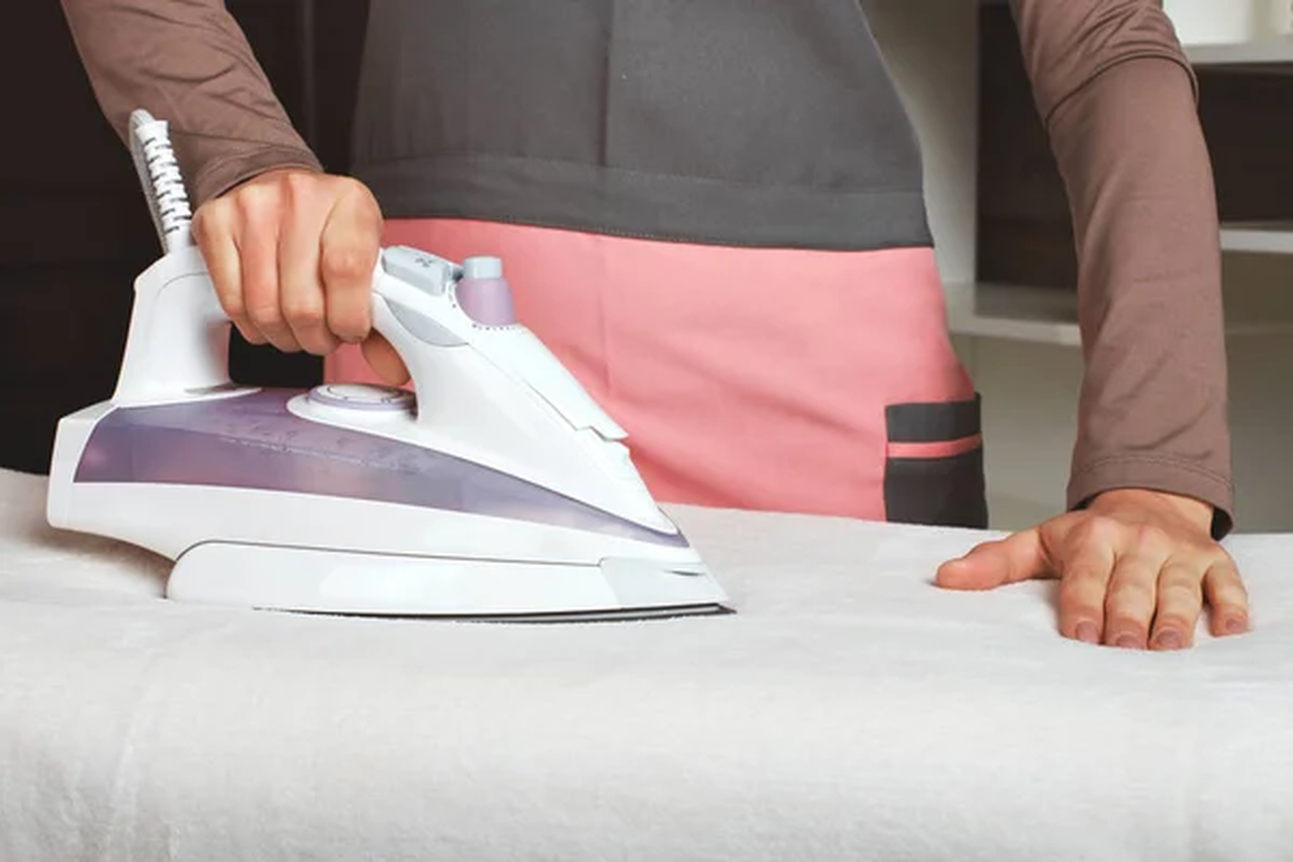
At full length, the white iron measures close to 0.3 meters.
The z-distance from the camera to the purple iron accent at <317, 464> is 1.2 meters.
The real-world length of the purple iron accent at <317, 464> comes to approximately 0.3 meters.
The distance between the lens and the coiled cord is 1.3 meters.
